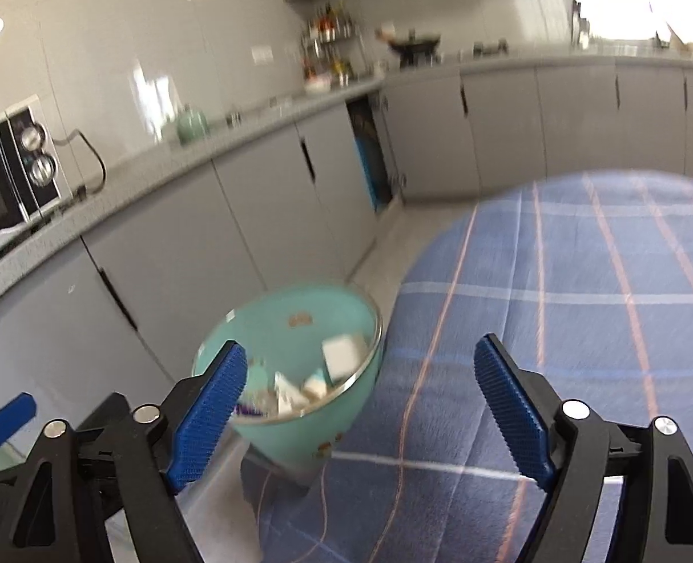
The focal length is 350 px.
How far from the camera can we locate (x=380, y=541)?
0.20 metres

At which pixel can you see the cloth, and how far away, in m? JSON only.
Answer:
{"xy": [619, 332], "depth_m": 0.233}

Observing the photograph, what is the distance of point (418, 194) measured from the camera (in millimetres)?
1969

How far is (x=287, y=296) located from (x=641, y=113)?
185.5 cm

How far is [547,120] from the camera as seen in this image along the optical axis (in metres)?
1.41

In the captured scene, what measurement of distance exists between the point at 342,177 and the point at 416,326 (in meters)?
1.17

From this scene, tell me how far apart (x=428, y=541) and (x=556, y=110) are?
1824mm

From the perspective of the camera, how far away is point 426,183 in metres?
1.91

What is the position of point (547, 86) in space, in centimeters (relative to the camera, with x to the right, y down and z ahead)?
(96.9, -91.9, 130.4)

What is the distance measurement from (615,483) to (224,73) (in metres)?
1.90

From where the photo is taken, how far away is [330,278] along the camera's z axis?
1361 mm

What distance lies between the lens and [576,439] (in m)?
0.06

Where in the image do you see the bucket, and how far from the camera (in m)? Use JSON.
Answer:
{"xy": [305, 418], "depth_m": 0.292}

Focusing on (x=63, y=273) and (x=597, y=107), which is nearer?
(x=63, y=273)

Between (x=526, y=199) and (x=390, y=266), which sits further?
(x=390, y=266)

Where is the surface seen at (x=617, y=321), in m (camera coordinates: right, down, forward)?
(0.238, 0.041, 0.242)

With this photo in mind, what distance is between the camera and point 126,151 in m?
1.10

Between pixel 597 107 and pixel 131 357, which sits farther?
pixel 597 107

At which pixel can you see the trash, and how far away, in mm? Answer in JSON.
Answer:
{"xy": [342, 355], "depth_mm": 429}

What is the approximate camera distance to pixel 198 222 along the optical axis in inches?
31.49
